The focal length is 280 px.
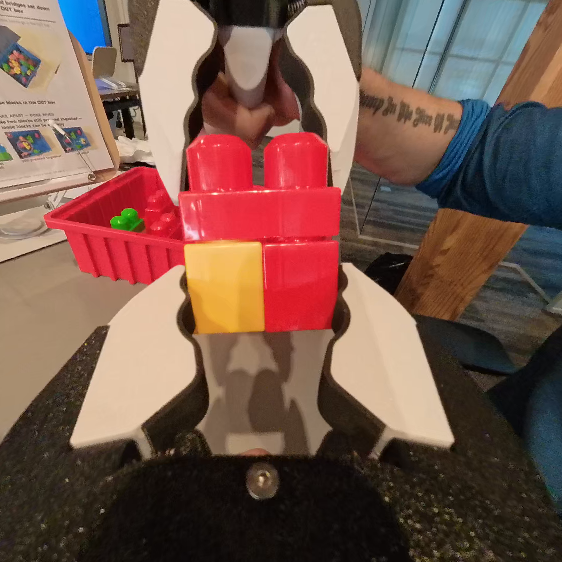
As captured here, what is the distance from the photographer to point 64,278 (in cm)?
43.6

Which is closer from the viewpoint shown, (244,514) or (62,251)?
(244,514)

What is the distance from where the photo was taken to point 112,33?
150.19 inches

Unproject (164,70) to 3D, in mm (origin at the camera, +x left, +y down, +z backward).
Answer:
(50, -91, -119)

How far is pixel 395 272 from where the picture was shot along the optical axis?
1.30 meters

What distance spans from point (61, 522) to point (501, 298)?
8.482 feet

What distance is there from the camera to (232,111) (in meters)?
0.17

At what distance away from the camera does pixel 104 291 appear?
429mm

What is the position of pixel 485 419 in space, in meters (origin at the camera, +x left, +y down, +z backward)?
(-0.045, 0.031, -0.065)

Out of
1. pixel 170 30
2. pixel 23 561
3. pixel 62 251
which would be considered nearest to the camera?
pixel 23 561

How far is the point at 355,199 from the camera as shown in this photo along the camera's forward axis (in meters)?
3.23

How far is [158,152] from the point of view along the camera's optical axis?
11.8cm

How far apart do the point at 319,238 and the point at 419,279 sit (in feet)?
3.25

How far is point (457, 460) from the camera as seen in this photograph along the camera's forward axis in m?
0.06

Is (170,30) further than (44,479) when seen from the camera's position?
Yes

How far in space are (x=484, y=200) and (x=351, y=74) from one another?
29.9cm

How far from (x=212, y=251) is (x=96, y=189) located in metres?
0.50

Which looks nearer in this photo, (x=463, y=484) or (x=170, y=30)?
(x=463, y=484)

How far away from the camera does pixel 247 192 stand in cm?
10.3

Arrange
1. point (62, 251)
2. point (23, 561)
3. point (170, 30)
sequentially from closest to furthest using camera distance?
point (23, 561)
point (170, 30)
point (62, 251)

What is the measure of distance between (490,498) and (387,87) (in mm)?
334

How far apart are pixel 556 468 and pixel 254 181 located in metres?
3.29

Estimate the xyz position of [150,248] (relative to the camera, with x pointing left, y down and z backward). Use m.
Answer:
(0.193, -0.049, -0.401)
